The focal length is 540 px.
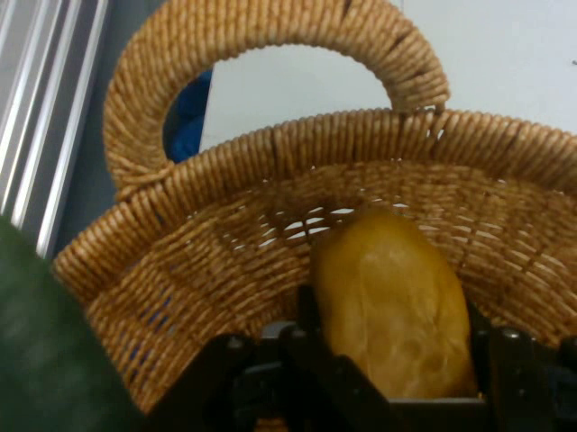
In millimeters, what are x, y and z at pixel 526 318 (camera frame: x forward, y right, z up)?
(205, 88, -38)

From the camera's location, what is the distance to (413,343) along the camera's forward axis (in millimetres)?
135

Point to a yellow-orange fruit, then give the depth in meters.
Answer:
(391,301), 0.141 meters

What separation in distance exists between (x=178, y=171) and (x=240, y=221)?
0.107ft

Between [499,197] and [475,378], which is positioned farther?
[499,197]

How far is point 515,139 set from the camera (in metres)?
0.162

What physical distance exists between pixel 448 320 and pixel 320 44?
0.078 meters

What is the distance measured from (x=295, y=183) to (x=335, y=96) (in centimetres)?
9.9

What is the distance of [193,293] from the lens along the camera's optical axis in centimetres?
20.7

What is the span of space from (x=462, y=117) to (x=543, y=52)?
0.124 meters

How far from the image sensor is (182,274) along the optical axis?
200 mm

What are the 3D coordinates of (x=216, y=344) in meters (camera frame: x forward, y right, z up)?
(0.130, -0.017, -0.031)

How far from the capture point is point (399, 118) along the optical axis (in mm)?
164

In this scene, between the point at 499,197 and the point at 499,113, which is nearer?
the point at 499,197

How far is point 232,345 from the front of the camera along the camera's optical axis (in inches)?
5.10

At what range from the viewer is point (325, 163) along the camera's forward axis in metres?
0.180

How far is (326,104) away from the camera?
0.270 m

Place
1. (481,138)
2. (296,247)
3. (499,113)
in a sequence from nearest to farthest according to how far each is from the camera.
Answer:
1. (481,138)
2. (296,247)
3. (499,113)
